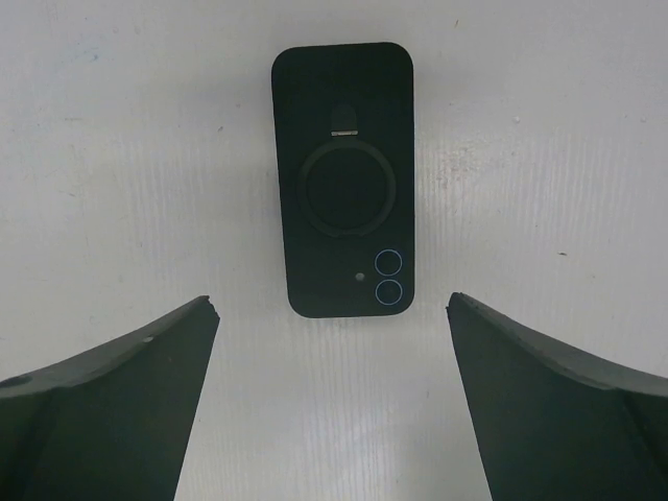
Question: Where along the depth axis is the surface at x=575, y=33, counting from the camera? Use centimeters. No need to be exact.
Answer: 21

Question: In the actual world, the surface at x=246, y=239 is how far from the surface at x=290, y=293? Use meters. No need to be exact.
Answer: 0.04

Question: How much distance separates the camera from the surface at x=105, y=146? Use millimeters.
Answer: 234

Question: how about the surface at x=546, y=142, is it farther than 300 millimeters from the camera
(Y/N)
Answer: N

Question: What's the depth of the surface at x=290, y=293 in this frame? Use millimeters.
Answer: 242

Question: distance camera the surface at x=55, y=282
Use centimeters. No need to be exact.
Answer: 25

